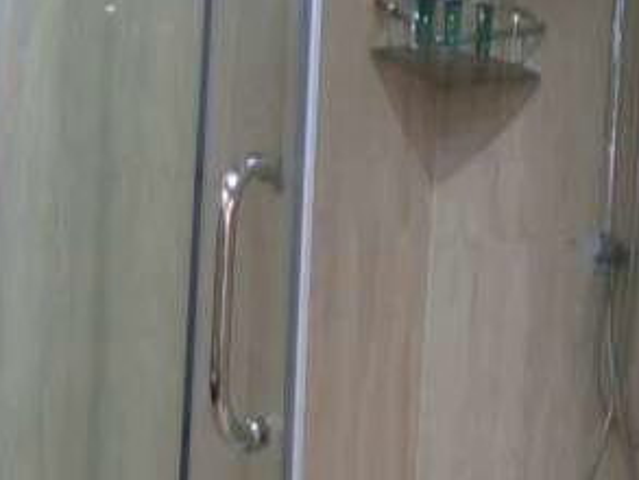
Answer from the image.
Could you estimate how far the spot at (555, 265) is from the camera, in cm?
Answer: 116.7 centimeters.
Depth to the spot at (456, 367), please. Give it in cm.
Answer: 128.2 centimeters.
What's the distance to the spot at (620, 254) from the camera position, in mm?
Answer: 1081 millimeters.
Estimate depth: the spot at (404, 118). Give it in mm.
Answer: 1302 millimeters.
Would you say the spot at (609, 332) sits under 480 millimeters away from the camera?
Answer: No.
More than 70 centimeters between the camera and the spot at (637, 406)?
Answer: Yes.
